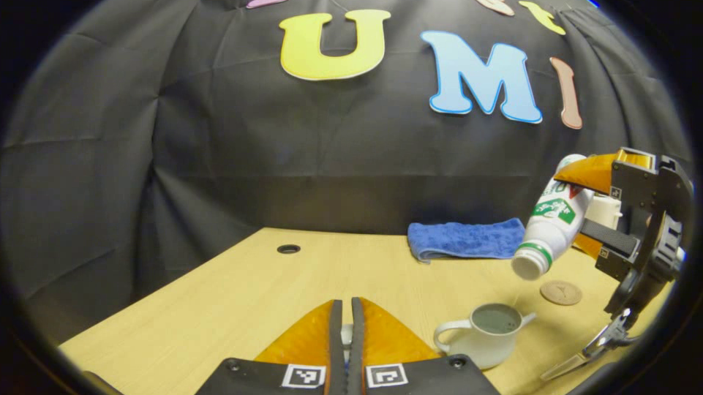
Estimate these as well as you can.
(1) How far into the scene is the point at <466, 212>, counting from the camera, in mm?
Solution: approximately 631 millimeters
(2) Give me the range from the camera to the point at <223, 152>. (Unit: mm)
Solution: approximately 616 millimeters
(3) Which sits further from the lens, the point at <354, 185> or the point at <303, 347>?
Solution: the point at <354, 185>
